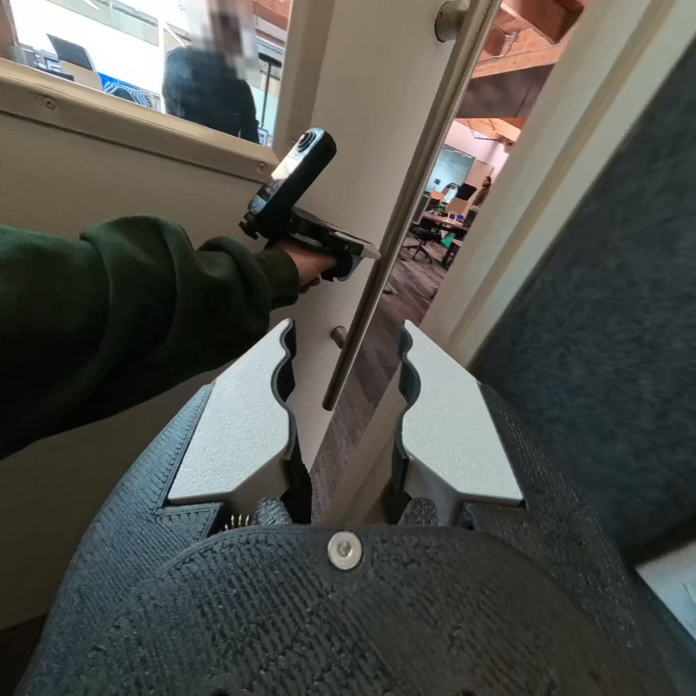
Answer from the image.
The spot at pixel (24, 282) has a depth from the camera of 18.4cm.
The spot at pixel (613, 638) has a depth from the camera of 4.4cm.
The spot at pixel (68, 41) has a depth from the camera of 267.1cm.
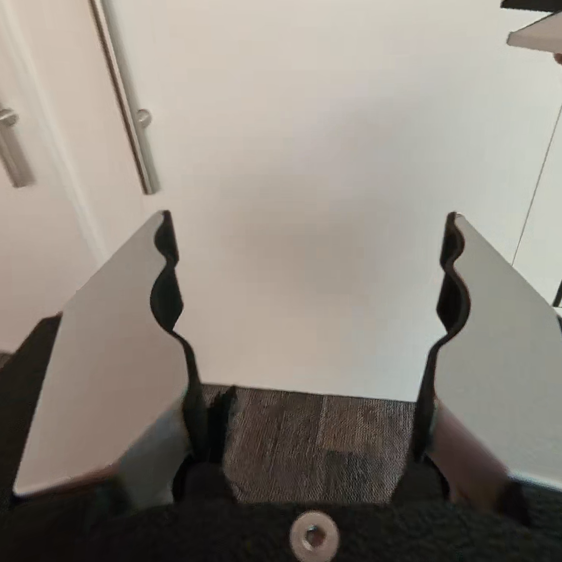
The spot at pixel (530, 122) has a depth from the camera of 75.1cm.
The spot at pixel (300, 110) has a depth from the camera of 83.6cm.
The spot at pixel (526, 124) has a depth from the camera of 75.5cm.
